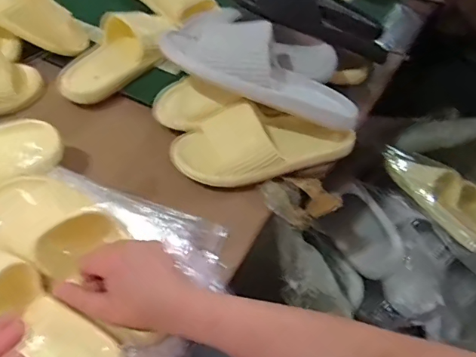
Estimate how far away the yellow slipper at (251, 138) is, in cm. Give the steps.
Edges: (190, 178), (354, 132)
Real span parallel to the image plane ≈ 23.3 cm
Span in pixels = √((354 − 190)² + (178 − 132)²) = 170 px
Focal length ≈ 450 px
Depth = focal length × real span ÷ span in pixels = 450 × 23.3 ÷ 170 = 61.7 cm
